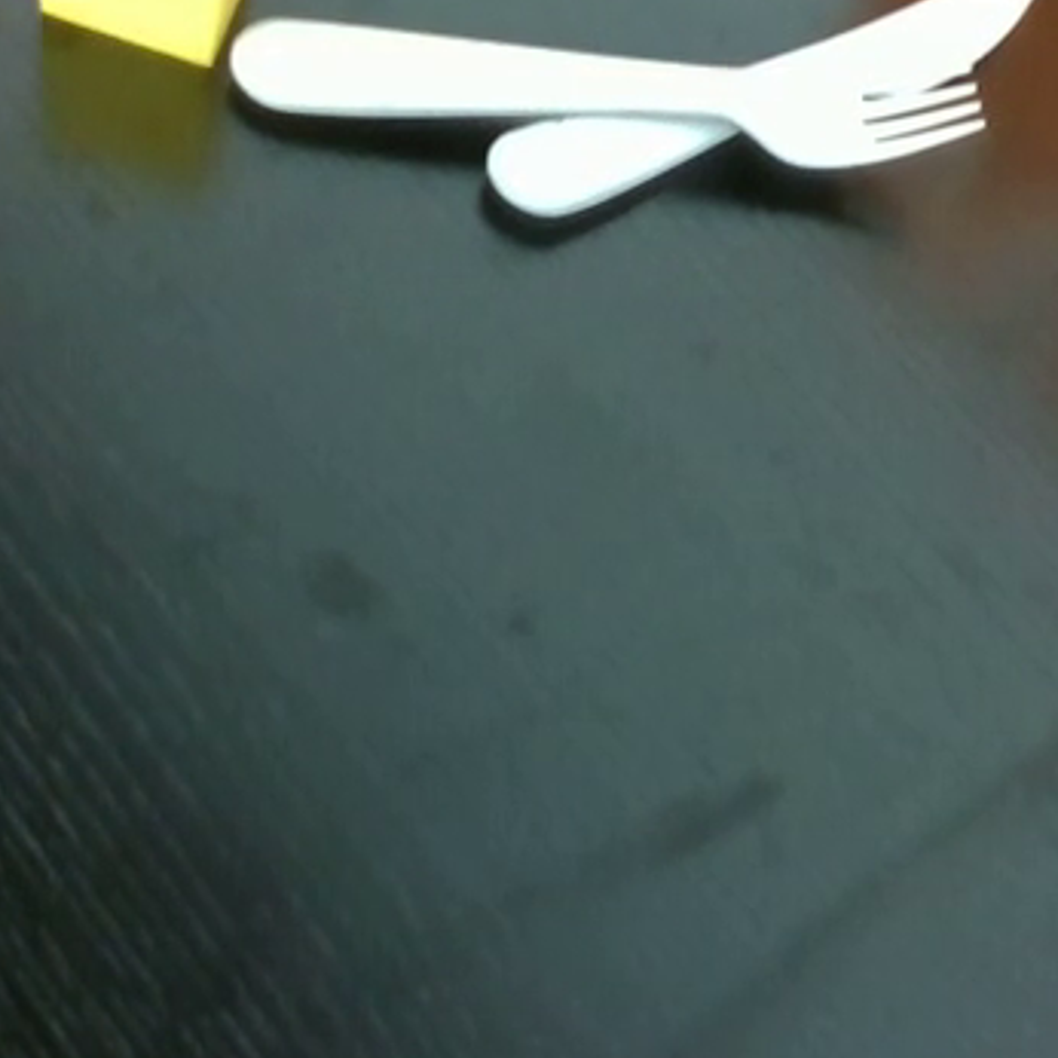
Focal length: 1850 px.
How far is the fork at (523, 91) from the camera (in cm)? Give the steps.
Actual size ≈ 17.4 cm
Opposite edges: (229, 67), (979, 130)
Size in pixels = √((979 - 229)² + (130 - 67)²) = 753 px
Depth = focal length · actual size / size in pixels = 1850 · 17.4 / 753 = 42.7 cm
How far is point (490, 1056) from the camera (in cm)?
29.1
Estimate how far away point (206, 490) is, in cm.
32.7
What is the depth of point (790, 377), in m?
0.382
